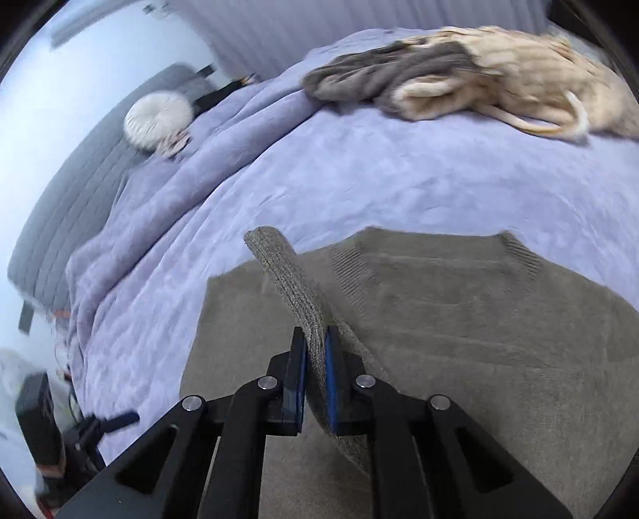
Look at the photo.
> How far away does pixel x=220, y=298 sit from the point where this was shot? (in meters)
0.262
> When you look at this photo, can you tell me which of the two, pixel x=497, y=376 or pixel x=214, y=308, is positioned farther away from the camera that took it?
pixel x=214, y=308
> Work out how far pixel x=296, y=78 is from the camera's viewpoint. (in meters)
0.459
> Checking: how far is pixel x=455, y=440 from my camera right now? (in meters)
0.047
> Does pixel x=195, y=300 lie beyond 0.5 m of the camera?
no
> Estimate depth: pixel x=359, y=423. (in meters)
0.064
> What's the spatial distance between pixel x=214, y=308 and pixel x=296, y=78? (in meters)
0.555
